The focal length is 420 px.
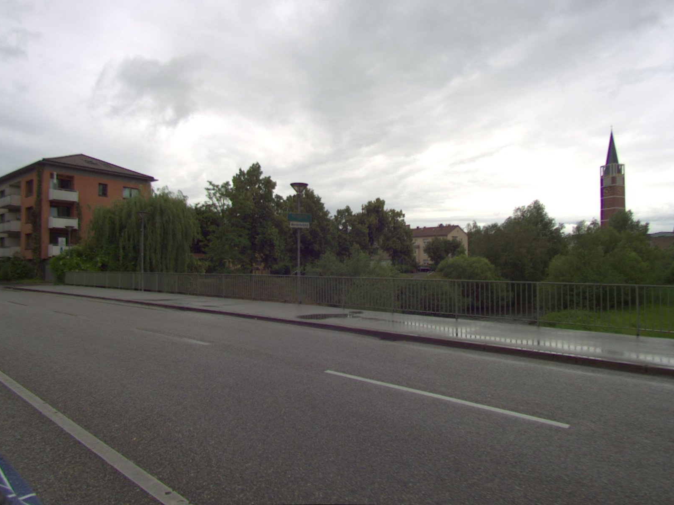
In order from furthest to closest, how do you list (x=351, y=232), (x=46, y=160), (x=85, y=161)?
(x=351, y=232)
(x=85, y=161)
(x=46, y=160)

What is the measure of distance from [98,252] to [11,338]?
2846 centimetres

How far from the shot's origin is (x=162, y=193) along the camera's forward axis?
118 ft

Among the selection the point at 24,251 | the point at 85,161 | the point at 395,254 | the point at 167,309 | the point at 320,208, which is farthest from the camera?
the point at 395,254

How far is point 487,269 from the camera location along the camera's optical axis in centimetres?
6105

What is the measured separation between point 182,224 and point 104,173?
16.4 metres

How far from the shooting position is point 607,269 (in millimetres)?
47260

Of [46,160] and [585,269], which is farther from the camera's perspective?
[585,269]

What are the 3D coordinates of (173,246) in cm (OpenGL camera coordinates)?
(-1406, 49, -3577)

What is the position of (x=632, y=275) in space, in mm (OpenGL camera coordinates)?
(35337, -2642, -51222)

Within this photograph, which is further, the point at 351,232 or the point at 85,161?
the point at 351,232

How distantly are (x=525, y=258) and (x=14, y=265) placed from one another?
222 ft

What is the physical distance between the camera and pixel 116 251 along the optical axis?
3362 cm

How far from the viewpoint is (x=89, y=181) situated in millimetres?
44721

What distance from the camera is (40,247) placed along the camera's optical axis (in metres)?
41.4

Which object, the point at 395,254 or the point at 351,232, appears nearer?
the point at 351,232

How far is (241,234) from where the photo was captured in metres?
44.4

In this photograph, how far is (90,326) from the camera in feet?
33.1

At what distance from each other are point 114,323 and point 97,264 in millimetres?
25798

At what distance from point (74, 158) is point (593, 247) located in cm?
6055

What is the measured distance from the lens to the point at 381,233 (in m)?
73.7

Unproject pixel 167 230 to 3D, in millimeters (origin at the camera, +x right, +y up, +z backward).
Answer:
(-14129, 1806, -34658)

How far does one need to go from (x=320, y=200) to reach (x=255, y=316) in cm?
4755
